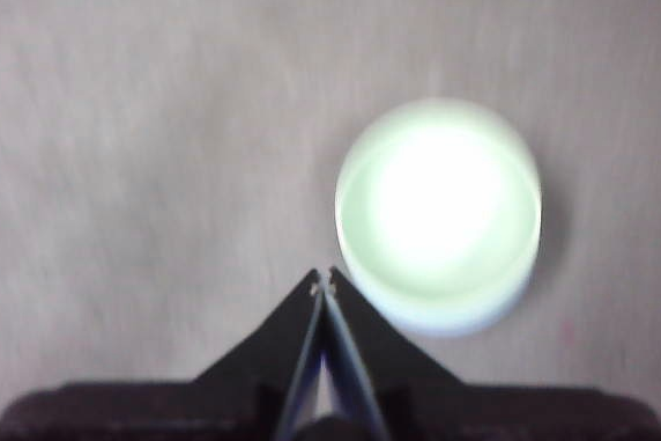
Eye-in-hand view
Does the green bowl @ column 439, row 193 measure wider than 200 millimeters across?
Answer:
Nope
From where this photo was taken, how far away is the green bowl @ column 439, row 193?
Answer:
42.6 centimeters
